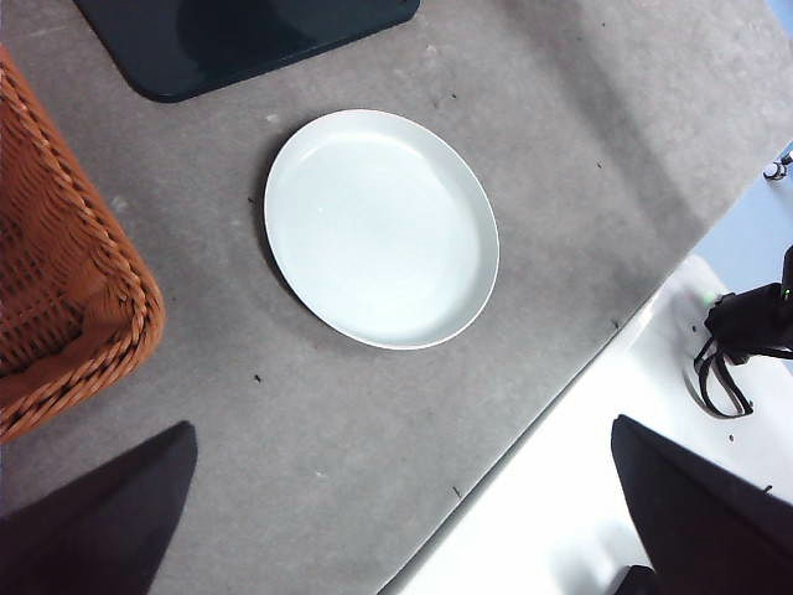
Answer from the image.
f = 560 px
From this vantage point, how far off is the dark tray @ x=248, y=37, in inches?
Maybe 16.3 in.
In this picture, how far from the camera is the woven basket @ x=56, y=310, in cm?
The woven basket @ x=56, y=310 sits about 31.1 cm away.
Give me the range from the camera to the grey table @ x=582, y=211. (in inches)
Roughly 20.8 in from the viewpoint.
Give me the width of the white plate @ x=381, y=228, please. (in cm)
Around 18.7 cm across.
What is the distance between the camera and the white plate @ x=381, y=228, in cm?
About 42.2 cm from the camera.
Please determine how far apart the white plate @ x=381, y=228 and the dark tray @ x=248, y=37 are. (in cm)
roughly 16.9 cm
